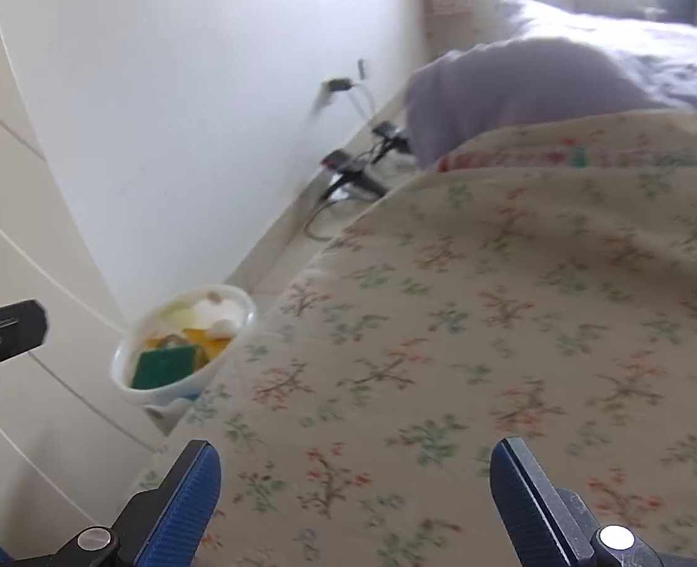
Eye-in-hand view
Which is farther from the spot the photo was taken from, the surface at 517,483 or the sponge at 163,368? Format: JSON

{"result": "sponge at 163,368"}

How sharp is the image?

The image is somewhat soft and blurry, particularly in the background.

Camera-to-surface at 545,124 range (cm)? Format: JSON

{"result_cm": 31.5}

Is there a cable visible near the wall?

Yes, there is a cable visible near the wall.

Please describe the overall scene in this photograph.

The photograph shows part of a room in which a large surface resembling a bed is covered by a pale fabric with a red and green plant pattern, with purple fabric toward the far end. To the left, a round white container holding assorted items stands near a white wall, and dark devices with cables lie farther along the wall. Two blue and black gripper fingers appear at the bottom edge.

Estimate how far the sponge at 163,368 lies from the surface at 526,521 in the physical scene. Report lengths in cm. Format: JSON

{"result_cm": 42.7}

What's the depth to the surface at 409,489 (cm)? Format: JSON

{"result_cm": 22.1}

